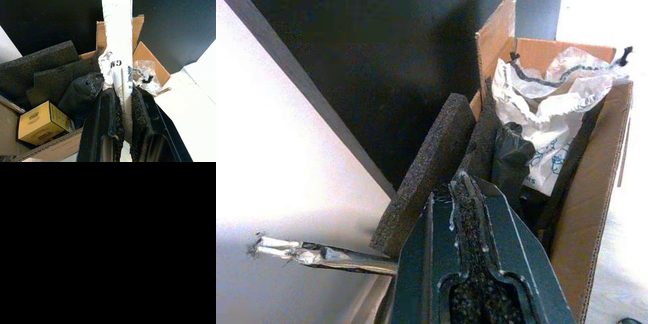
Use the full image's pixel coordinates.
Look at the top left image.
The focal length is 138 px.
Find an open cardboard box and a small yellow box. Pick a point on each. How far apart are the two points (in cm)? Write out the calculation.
Open cardboard box: at (148, 57), depth ≈ 45.2 cm
Small yellow box: at (43, 122), depth ≈ 36.6 cm
Difference across the image ≈ 35.7 cm
Depth difference = 45.2 − 36.6 = 8.6 cm
Straight-line distance = √(difference across the image² + depth difference²) = √(35.7² + 8.6²) = 36.7 cm
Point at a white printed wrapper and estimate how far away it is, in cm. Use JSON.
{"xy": [117, 57], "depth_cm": 8.6}
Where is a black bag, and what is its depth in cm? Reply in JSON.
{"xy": [79, 96], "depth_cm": 41.6}
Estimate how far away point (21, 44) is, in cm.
36.3
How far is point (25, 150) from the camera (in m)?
0.387
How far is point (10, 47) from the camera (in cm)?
36.0
